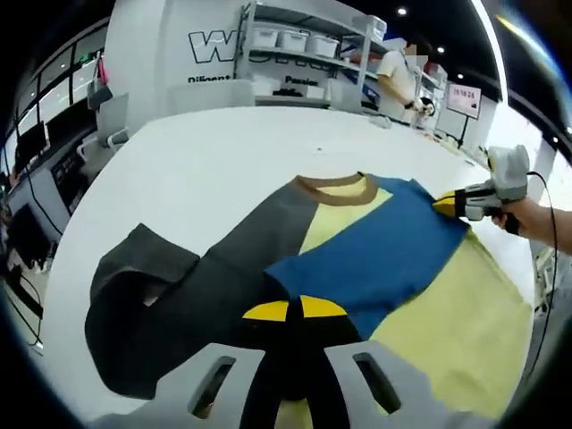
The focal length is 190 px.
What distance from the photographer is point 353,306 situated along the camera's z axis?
0.119 metres

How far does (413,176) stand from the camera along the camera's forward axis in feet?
1.134

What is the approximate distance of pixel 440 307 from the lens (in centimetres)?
11.9

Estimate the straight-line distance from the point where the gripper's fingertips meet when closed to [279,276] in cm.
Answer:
0.9

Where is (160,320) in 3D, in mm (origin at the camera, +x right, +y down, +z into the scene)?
(-90, 74, 93)

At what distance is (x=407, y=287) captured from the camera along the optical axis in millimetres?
131

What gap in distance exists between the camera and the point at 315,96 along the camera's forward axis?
1.960 metres

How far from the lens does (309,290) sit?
126 mm

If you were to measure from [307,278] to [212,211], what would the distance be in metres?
0.125

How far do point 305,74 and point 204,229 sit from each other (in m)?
2.852

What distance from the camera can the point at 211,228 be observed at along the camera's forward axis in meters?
0.175

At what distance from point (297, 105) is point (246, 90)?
1.543 meters

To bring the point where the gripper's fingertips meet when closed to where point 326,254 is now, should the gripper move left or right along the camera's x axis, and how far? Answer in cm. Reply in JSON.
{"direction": "right", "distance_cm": 3.4}

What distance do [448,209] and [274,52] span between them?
85.94 inches

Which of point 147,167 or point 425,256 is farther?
point 147,167

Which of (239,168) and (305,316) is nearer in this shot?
(305,316)

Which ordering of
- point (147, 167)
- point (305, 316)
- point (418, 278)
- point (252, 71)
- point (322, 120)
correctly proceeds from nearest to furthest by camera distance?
point (305, 316) → point (418, 278) → point (147, 167) → point (322, 120) → point (252, 71)

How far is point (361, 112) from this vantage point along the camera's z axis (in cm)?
195.7

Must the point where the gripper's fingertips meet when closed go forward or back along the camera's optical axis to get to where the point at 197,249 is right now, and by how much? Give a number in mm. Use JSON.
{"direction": "forward", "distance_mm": 29}

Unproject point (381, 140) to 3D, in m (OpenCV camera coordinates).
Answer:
(0.305, -0.245, 0.548)

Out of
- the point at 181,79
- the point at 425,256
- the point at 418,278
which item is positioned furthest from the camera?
the point at 181,79

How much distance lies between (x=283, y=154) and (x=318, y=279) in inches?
9.91

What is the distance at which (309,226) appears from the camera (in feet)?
0.605

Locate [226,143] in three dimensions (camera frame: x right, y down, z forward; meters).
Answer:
(-0.130, -0.145, 0.355)

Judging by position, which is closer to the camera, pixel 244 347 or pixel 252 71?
pixel 244 347

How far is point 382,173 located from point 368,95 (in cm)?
330.2

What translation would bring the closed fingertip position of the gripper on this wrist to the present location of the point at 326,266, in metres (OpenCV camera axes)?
(0.032, -0.008, 0.023)
